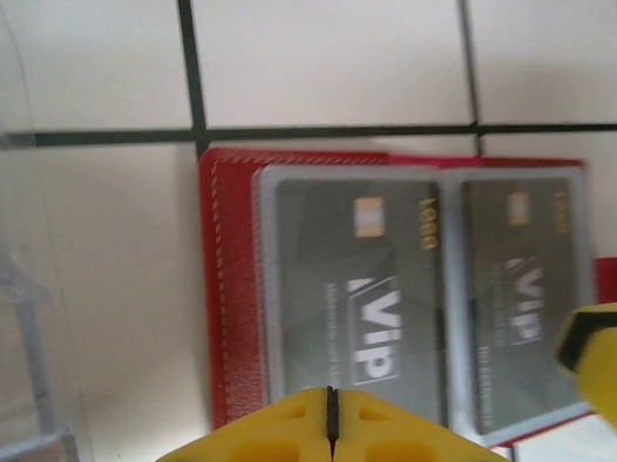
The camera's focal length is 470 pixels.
Input: Can you measure the white tiled table located at [329, 42] to the flat red folding card holder located at [229, 300] in centimetres?
Output: ~8.3 cm
Input: Distance of the white tiled table located at [329, 42] from the lens in centimetres?
Output: Approximately 14.3 cm.
Input: how far away is pixel [60, 246] from the camera in this shot
Use centimetres.
Output: Roughly 11.0 cm from the viewpoint.
Input: Estimate the camera's range to the flat red folding card holder located at [229, 300]. Use centimetres.
Output: 12.1 cm.
Input: Tell me the distance between pixel [266, 53] and pixel [31, 278]. Use centimetres.
Output: About 8.5 cm, straight-line.
